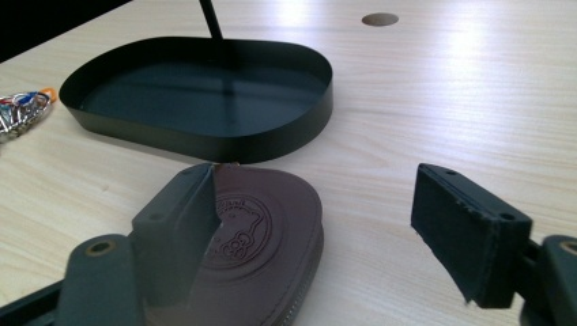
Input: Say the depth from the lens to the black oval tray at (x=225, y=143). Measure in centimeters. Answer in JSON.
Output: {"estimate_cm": 22.4}
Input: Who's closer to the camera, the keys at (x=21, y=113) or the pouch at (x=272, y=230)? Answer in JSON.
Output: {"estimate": "pouch"}
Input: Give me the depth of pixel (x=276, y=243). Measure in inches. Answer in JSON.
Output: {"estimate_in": 6.1}
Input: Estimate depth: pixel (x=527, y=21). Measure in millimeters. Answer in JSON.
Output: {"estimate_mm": 347}
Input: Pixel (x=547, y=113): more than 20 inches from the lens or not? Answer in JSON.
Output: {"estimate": false}
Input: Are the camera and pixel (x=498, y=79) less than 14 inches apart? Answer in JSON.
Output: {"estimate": true}
